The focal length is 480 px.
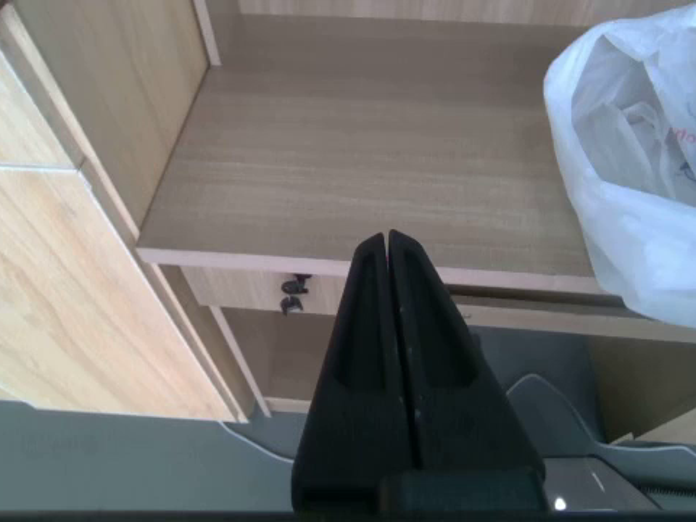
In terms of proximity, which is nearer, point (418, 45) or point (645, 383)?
point (418, 45)

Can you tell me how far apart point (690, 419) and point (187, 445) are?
1.007m

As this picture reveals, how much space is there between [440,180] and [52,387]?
0.848m

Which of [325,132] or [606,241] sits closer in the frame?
[606,241]

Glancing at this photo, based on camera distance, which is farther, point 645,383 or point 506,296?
point 645,383

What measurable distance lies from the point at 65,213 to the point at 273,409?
758 millimetres

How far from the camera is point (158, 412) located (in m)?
1.011

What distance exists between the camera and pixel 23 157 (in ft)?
1.341

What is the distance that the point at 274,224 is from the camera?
1.698ft

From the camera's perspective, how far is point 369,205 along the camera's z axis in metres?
0.536

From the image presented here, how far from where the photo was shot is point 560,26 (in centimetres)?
75.8

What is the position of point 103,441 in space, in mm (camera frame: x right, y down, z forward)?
(-562, 416, 1084)

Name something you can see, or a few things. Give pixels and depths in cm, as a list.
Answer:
- bag [666,160]: 58.2 cm

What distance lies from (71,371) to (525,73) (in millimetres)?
892

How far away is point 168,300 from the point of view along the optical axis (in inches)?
24.13

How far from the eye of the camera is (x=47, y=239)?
508 mm

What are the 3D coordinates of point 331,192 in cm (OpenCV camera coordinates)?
(-1.9, -7.8, 54.6)

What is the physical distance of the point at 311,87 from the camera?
659mm
